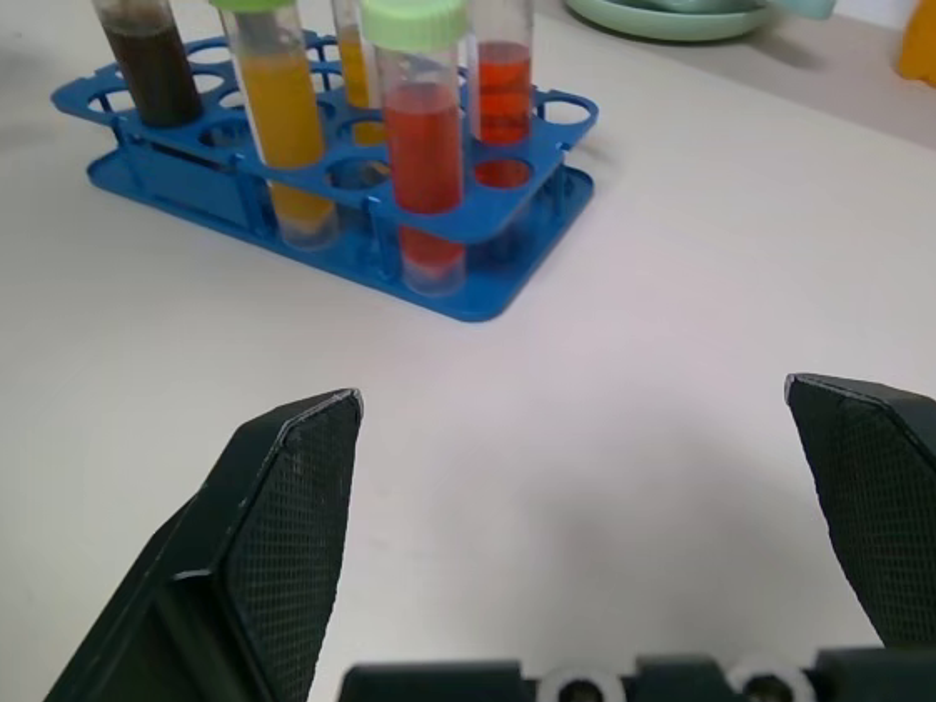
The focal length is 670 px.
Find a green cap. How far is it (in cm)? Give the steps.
Location: (407, 25)
Opposite edges: (362, 26), (466, 26)
Size in pixels = 466 - 362 = 104 px
Real size ≈ 3.3 cm
Distance = focal length · real size / size in pixels = 670 · 3.3 / 104 = 21.3 cm
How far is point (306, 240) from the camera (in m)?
0.295
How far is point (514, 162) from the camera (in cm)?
29.1
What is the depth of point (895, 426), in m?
0.076
